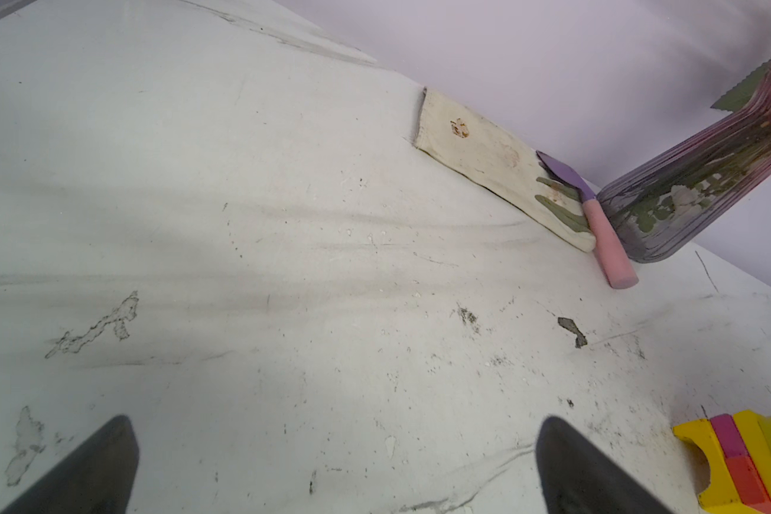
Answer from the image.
Query: How much reach is still needed along the approach axis to get level with the pink block seen at <724, 424>, in inches?
Result: 5.8 in
Query: Side of the yellow arch block seen at <719, 498> with respect to the end effector: left or right?
Result: right
Query: My fingers vs the pink block seen at <724, 424>: how far apart, left to right, in inches?
Result: 12.0 in right
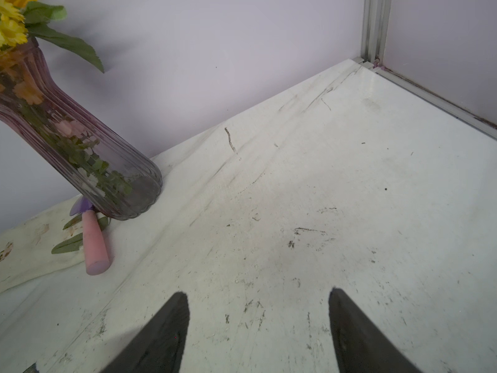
Query: How much reach is still needed along the approach axis to get level with the pink-handled trowel seen at <94, 246>, in inches?
Result: 6.3 in
Query: Side of the pink-handled trowel seen at <94, 246> with respect to the end effector: left or right?
Result: left
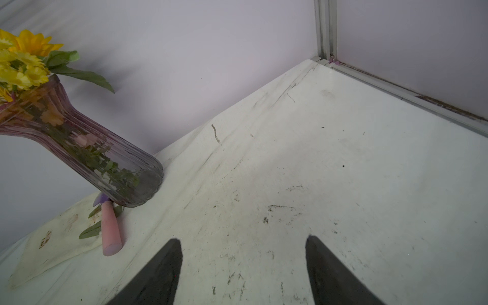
Query: How much reach is still needed along the approach axis to get level with the vase seen at <122, 170>, in inches?
Result: 7.2 in
Query: Side of the vase seen at <122, 170> with respect to the end effector: left or right?
Result: left
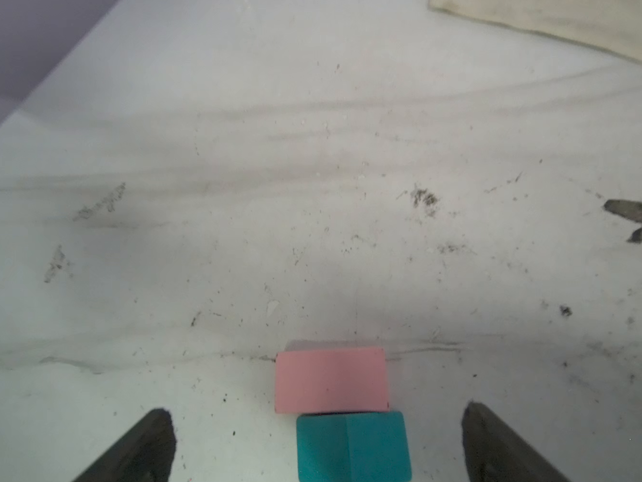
Query: How much reach is still needed along the approach axis to get level with the pink block seen at <331, 379>, in inches?
Result: 2.4 in
Query: Side of the pink block seen at <331, 379> with respect to the end effector: left or right?
Result: right
